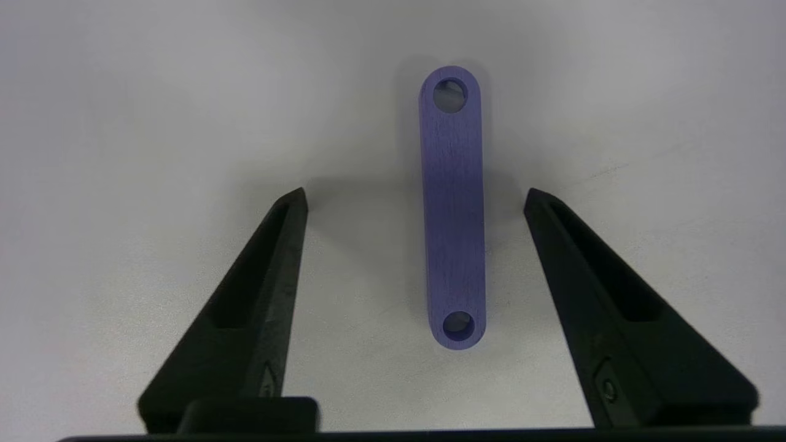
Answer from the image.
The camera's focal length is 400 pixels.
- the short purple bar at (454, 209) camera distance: 11.9 centimetres
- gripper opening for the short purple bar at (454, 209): 1.8 centimetres
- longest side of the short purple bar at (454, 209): 8.6 centimetres
